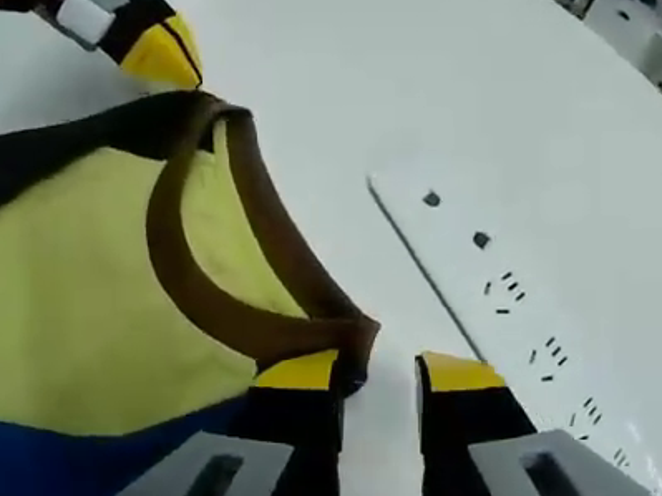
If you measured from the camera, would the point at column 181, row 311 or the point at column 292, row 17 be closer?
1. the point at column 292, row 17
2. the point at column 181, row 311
2
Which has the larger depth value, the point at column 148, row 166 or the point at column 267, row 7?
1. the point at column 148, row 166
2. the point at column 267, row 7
2
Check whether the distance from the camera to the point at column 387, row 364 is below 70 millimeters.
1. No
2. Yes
1
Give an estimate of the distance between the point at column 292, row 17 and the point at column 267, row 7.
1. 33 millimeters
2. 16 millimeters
1
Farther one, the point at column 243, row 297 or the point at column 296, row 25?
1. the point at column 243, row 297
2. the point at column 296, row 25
2
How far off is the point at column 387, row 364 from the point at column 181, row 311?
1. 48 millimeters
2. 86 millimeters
2
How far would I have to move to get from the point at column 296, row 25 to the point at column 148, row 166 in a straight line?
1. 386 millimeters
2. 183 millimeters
2
